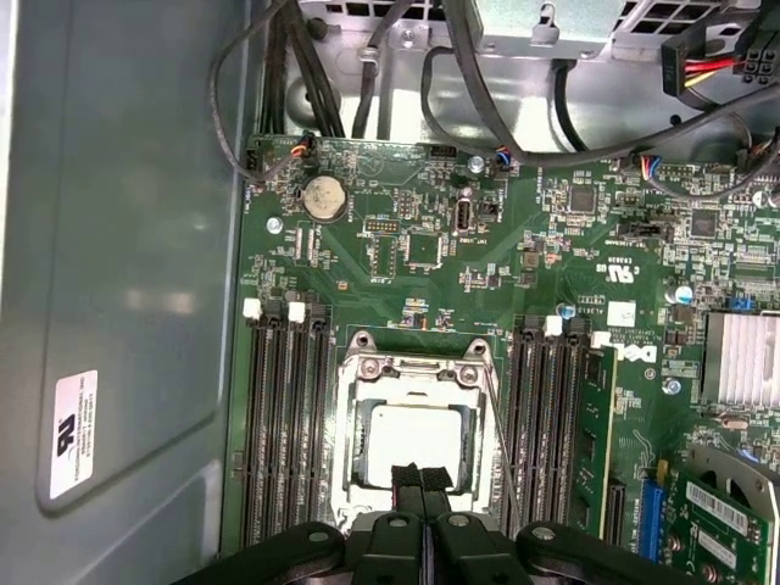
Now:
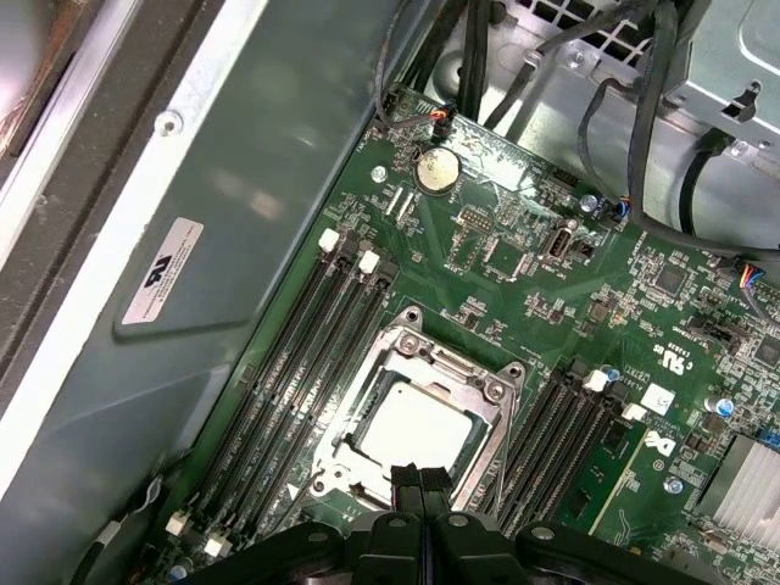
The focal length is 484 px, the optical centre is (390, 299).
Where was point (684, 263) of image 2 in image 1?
[589, 179]
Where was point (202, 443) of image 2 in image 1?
[226, 540]
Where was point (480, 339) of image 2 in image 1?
[434, 333]
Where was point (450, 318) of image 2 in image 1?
[398, 327]
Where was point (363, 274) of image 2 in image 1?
[298, 325]
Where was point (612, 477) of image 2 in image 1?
[604, 408]
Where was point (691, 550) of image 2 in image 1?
[715, 438]
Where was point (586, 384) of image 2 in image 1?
[546, 332]
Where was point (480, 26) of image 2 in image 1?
[306, 48]
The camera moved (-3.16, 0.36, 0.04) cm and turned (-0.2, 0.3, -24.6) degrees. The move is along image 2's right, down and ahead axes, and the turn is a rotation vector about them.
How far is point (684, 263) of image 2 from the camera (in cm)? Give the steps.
Match in image 1: (589, 179)
Lens distortion: small
With the camera's turn undone = (589, 179) rotated by (0.2, -0.3, 24.6) degrees = (618, 271)
Parallax in x = 618 - 684 = -66 px
Pixels from centre = 618 - 390 = 228 px
Depth = (focal length · move right - pixels from centre · move ahead) / parallax = (484 · (-3.16) - 228 · 0.04) / (-66) = (-1529.44 - 9.12) / (-66) = -1538.56 / (-66) = 23.3 cm
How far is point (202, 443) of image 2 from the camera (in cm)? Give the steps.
Match in image 1: (226, 540)
Lens distortion: small
With the camera's turn undone = (226, 540) rotated by (0.2, -0.3, 24.6) degrees = (138, 448)
Parallax in x = 138 - 202 = -64 px
Pixels from centre = 138 - 390 = -252 px
Depth = (focal length · move right - pixels from centre · move ahead) / parallax = (484 · (-3.16) - (-252) · 0.04) / (-64) = (-1529.44 - (-10.08)) / (-64) = -1519.36 / (-64) = 23.7 cm
